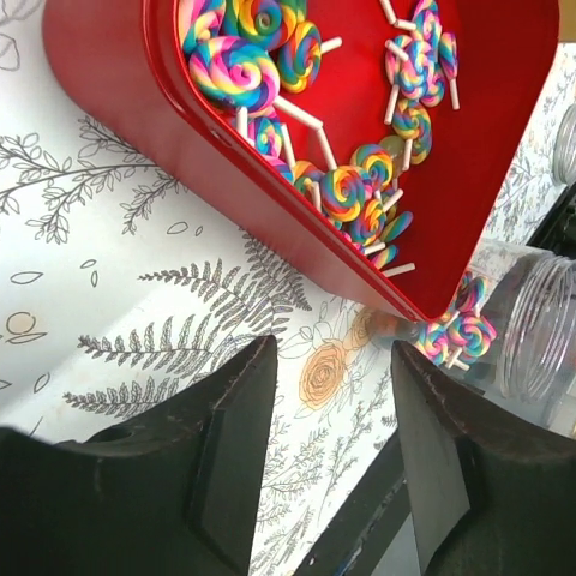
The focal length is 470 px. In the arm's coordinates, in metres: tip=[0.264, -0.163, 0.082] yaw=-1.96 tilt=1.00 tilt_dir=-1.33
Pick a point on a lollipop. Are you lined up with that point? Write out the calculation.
Lollipop: pixel (196, 18)
Spot straight below the gripper: (203, 299)
Offset right in the picture ~ -0.012 m
Offset up in the picture ~ 0.095 m
Picture right, in the arm's axes = (cos(yaw), sin(yaw)) = (cos(-1.96), sin(-1.96)) = (-0.379, -0.925)
Picture up, in the arm's axes = (-sin(yaw), cos(yaw)) = (0.925, -0.379)
Move = offset right * picture right + offset up * picture up = -0.012 * (-0.379, -0.925) + 0.095 * (0.925, -0.379) = (0.092, -0.025) m
Goal = tip + move = (0.264, -0.163) + (0.092, -0.025) = (0.356, -0.188) m
Length of the move = sqrt(0.092**2 + (-0.025)**2) = 0.095 m
Lined up (within 0.02 m)? 0.095 >= 0.02, so no
